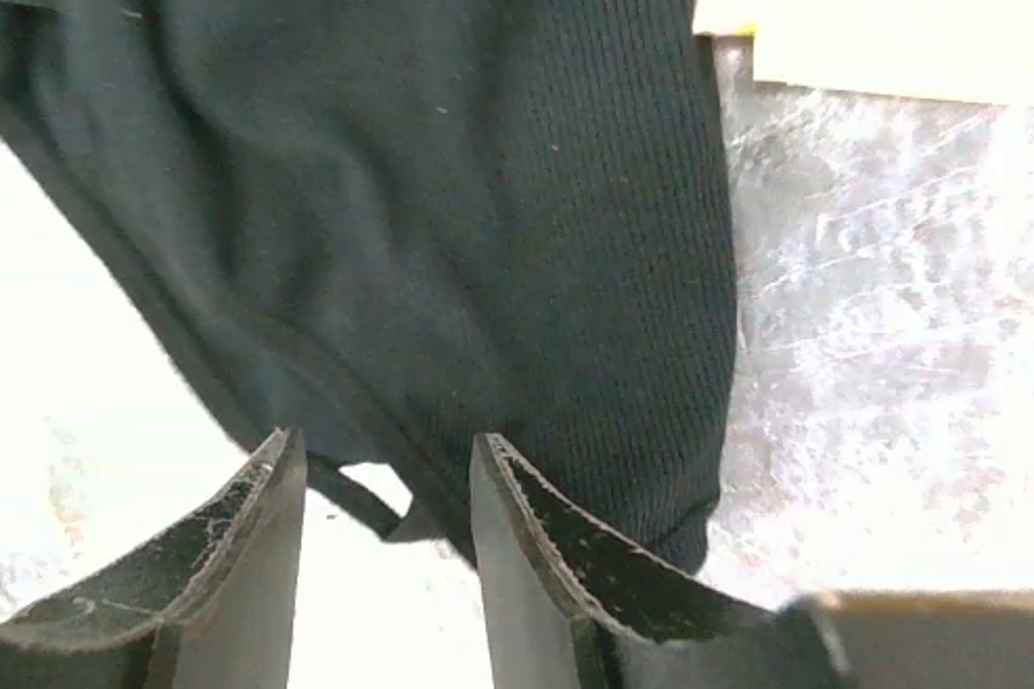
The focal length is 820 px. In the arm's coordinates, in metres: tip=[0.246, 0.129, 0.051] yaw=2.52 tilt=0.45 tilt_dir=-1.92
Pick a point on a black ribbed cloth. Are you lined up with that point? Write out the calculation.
Black ribbed cloth: pixel (367, 101)
Going straight down, the gripper lands at: (408, 373)
Error right in the image ≈ -0.008 m
Error up in the image ≈ 0.057 m
Image right, in the arm's axes = (cos(yaw), sin(yaw)) = (cos(2.52), sin(2.52)) = (-0.813, 0.582)
Image up, in the arm's axes = (-sin(yaw), cos(yaw)) = (-0.582, -0.813)
Move = error right × image right + error up × image up = -0.008 × (-0.813, 0.582) + 0.057 × (-0.582, -0.813) = (-0.027, -0.051) m
New position = tip + move = (0.246, 0.129) + (-0.027, -0.051) = (0.219, 0.078) m
Length of the move = √((-0.027)² + (-0.051)²) = 0.058 m
Lined up (within 0.02 m)? 0.058 ≥ 0.02, so no
